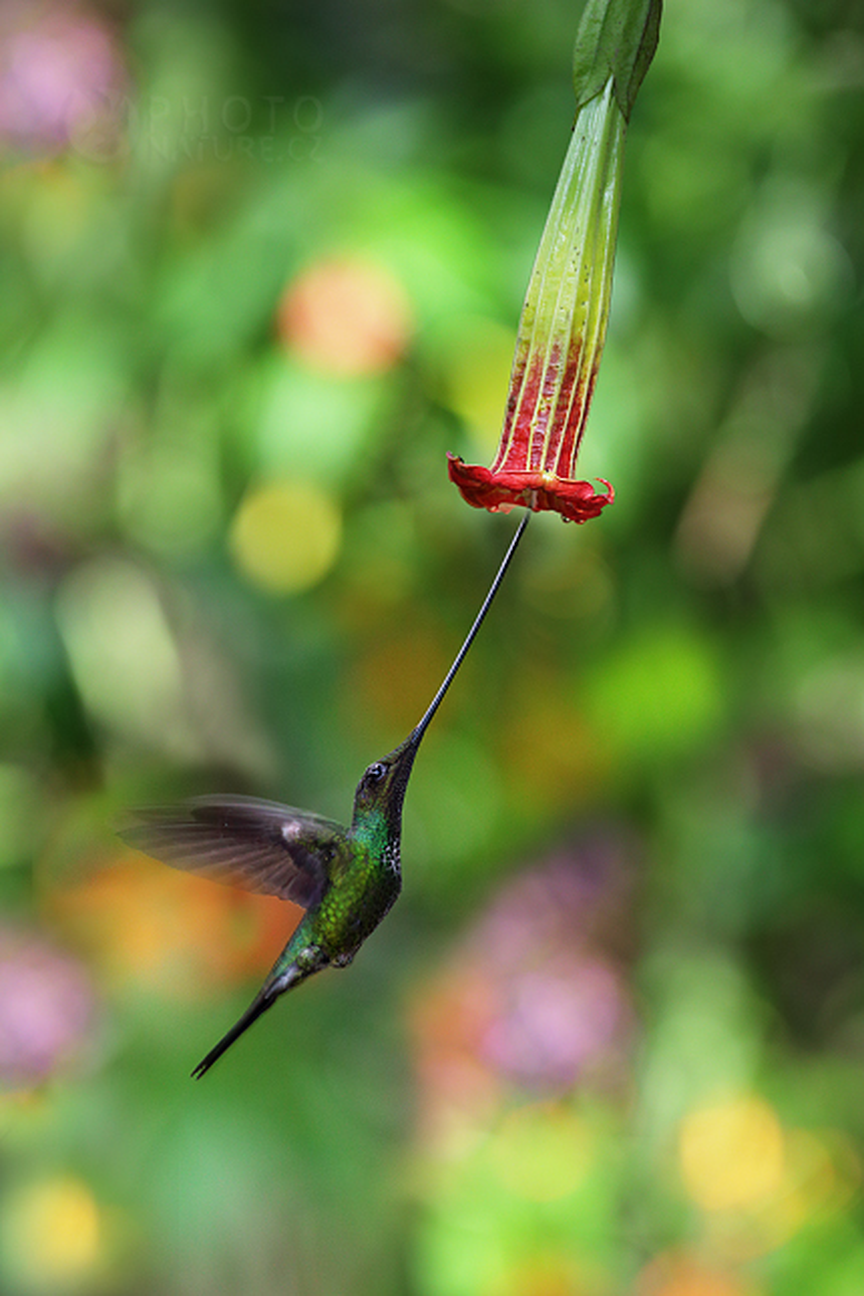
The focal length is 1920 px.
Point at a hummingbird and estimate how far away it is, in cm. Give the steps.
Position in the image: (302, 854)
Opposite edges: (193, 1075), (527, 513)
Apparent size = √((527 - 193)² + (1075 - 513)²) = 654 px
Physical size ≈ 21.5 cm
Distance from the camera = focal length · physical size / apparent size = 1920 · 21.5 / 654 = 63.1 cm
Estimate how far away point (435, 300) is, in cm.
93.8
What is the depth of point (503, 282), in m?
0.954
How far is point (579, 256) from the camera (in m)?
0.531
